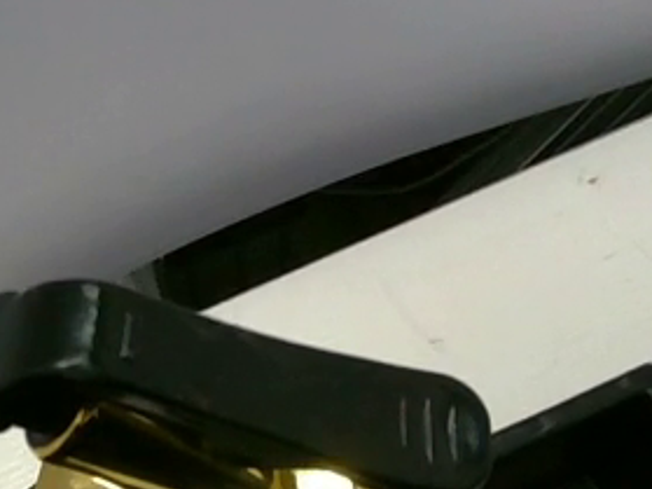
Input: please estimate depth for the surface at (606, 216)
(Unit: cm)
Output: Measured from the camera, the surface at (606, 216) is 48.5cm away.
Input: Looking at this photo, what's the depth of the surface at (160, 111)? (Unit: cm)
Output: The camera sees the surface at (160, 111) at a depth of 40.3cm.
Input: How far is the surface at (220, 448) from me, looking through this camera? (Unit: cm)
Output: The surface at (220, 448) appears at a camera distance of 8.0cm.
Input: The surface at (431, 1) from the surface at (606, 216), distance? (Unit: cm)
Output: Taking depth into account, the surface at (431, 1) and the surface at (606, 216) are 14.5cm apart.
